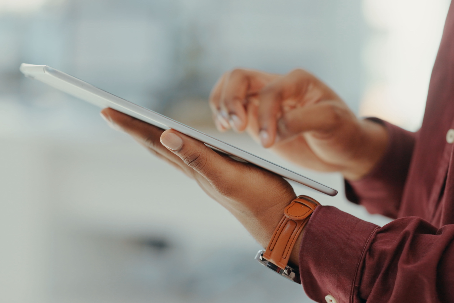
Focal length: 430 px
Is the wristwatch the larger one, or is the silver watch case?
1: the silver watch case
2: the wristwatch
Answer: 2
Length of the white tablet seen at (154, 120)?
1: 256 mm
2: 562 mm
Answer: 1
What's the distance from my viewpoint to the white tablet seen at (154, 120)?
1: 324 mm
2: 574 mm
Answer: 1
How much is the distance from the white tablet seen at (154, 120) to the wristwatch seen at (287, 237)?
1: 136 mm
2: 289 mm
Answer: 1
